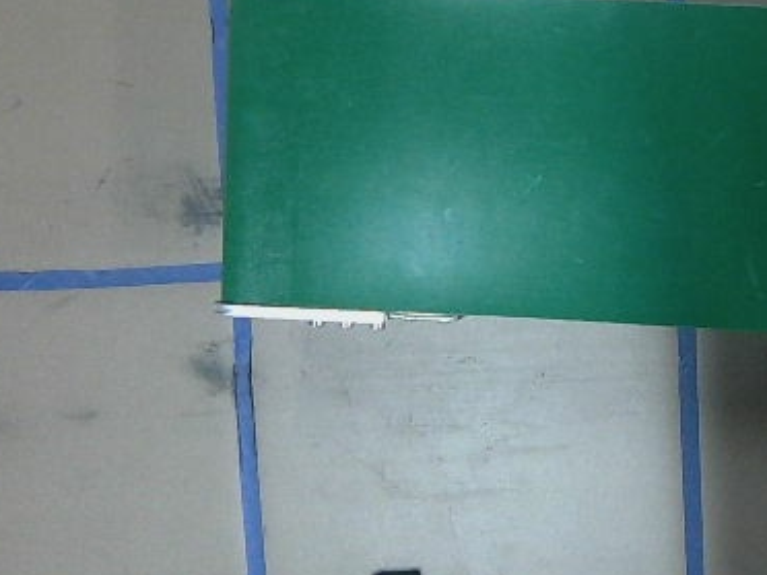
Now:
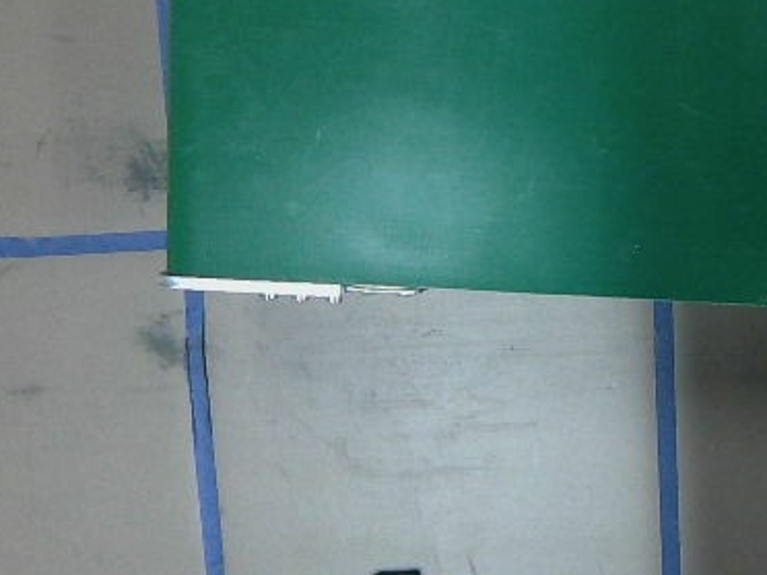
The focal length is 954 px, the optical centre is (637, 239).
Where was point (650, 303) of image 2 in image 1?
[674, 331]
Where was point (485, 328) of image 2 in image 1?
[517, 355]
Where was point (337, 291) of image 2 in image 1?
[380, 318]
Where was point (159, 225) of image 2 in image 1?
[212, 258]
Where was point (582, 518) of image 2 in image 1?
[610, 539]
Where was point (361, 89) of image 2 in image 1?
[405, 129]
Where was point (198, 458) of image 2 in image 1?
[244, 481]
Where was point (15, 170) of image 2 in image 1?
[76, 206]
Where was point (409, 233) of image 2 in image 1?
[448, 264]
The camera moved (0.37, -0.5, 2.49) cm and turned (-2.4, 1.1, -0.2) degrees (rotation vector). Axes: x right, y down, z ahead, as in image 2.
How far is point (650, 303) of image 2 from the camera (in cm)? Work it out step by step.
Match in image 1: (674, 331)
Lens distortion: small
Corrected for the turn = (674, 331) rotated by (2.4, -1.1, 0.2) degrees = (655, 291)
Disparity in y = 291 − 303 = -12 px
Pixels from centre = 291 − 239 = 52 px
Depth = (focal length × move down − pixels from centre × move ahead) / disparity = (954 × (-0.5) − 52 × 2.49) / (-12) = (-477 − 129.48) / (-12) = -606.48 / (-12) = 50.5 cm
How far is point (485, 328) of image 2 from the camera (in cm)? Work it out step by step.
Match in image 1: (517, 355)
Lens distortion: small
Corrected for the turn = (517, 355) rotated by (2.4, -1.1, 0.2) degrees = (499, 314)
Disparity in x = 499 − 485 = 14 px
Pixels from centre = 499 − 637 = -138 px
Depth = (focal length × move right − pixels from centre × move ahead) / disparity = (954 × 0.37 − (-138) × 2.49) / 14 = (352.98 − (-343.62)) / 14 = 696.6 / 14 = 49.8 cm
